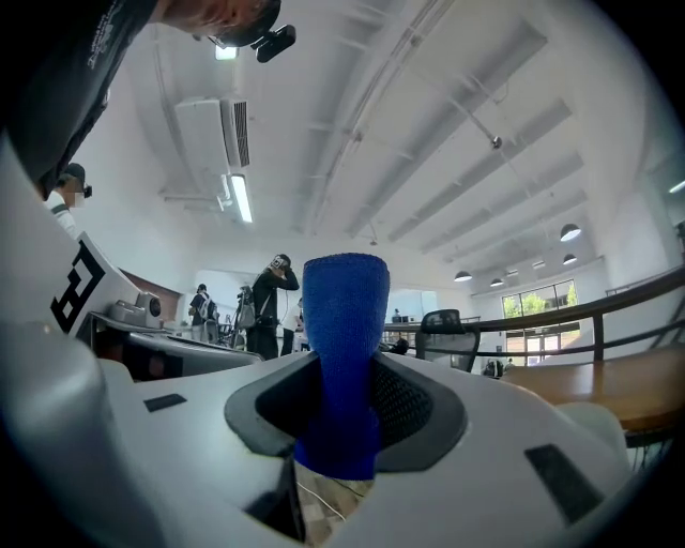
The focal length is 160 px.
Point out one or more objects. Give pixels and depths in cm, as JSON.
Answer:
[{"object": "blue cloth", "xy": [343, 321], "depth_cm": 9.0}]

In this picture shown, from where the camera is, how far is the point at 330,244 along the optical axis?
439.7 centimetres

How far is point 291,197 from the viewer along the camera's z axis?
298.6 cm

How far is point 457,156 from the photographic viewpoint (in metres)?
2.162

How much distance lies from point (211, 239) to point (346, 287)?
460.5 cm

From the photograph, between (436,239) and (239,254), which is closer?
(239,254)

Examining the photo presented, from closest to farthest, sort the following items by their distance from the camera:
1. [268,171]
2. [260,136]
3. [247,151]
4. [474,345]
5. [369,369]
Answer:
[369,369] → [474,345] → [247,151] → [260,136] → [268,171]

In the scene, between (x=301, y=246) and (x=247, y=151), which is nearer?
(x=247, y=151)

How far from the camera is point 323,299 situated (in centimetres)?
9.8

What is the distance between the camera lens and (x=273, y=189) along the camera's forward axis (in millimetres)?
2739

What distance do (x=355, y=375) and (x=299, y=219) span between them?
3978mm

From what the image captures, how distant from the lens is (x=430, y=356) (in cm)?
102.6

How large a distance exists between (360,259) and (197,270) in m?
4.634

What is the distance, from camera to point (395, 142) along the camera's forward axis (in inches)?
81.26

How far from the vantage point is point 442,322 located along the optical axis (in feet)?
3.375

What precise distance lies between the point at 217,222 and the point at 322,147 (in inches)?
117.83

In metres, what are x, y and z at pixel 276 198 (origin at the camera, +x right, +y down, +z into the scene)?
(-1.365, -1.487, 2.955)

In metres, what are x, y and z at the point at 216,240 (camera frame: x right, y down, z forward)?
(-3.118, -0.785, 3.317)
